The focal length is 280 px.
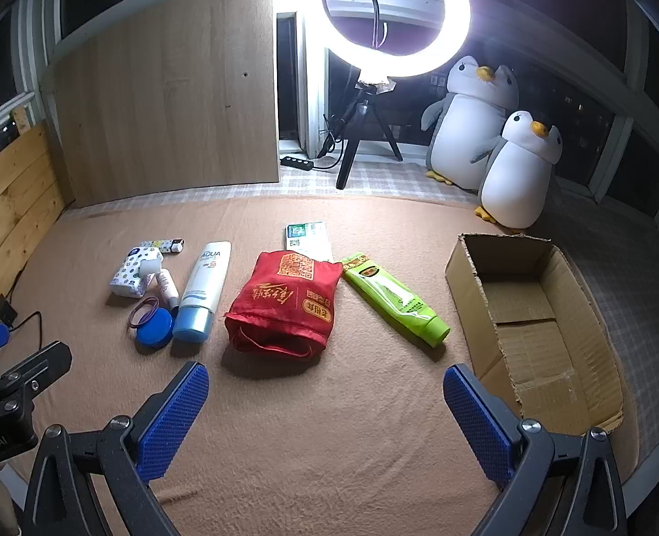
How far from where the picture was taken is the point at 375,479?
183mm

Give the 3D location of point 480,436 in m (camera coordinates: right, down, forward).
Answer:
(0.051, 0.055, 0.070)

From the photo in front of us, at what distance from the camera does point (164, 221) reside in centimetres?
42.1

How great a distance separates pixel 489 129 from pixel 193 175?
555 millimetres

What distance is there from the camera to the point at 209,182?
49.0 cm

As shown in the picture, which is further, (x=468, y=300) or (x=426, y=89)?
(x=426, y=89)

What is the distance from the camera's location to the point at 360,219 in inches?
16.37

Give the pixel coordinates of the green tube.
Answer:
[393,297]

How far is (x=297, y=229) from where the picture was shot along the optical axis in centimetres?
38.7

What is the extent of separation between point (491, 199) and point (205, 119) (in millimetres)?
511

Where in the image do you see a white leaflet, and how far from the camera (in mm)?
(310, 236), 376 mm

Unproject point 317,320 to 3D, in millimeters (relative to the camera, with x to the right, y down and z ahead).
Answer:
(-11, 49, 262)

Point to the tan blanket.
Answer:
(323,445)

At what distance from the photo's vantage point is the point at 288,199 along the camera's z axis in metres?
0.449

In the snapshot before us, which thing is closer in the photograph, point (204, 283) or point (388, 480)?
point (388, 480)

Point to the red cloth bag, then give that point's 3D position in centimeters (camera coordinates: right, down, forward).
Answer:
[285, 304], at (-4.1, 3.4, 25.7)

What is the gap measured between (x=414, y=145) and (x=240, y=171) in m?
0.392

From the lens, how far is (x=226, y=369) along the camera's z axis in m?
0.253

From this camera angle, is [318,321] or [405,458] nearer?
[405,458]

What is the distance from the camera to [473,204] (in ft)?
1.510

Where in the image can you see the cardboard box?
(464, 268)

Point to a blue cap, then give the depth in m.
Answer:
(155, 329), 0.263 m

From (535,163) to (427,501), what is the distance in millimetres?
452
